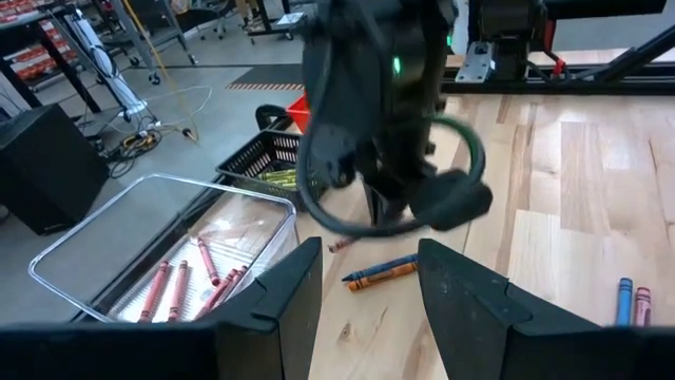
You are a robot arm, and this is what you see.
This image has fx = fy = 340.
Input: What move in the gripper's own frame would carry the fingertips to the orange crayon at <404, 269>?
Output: Right 5.5 centimetres, down 13.9 centimetres and forward 20.7 centimetres
